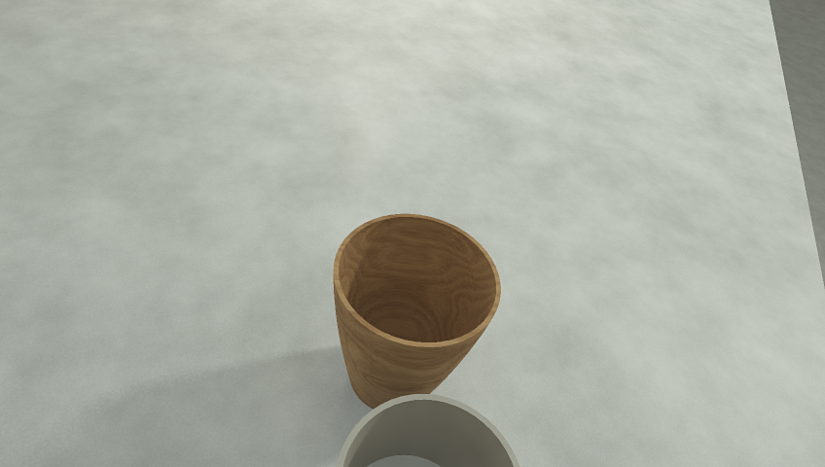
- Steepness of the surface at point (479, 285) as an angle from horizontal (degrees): 84
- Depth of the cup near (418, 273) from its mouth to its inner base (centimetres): 8.7
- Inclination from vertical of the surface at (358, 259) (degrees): 7
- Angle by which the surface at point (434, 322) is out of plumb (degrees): 11
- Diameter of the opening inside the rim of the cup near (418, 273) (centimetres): 7.0
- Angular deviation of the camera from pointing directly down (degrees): 45
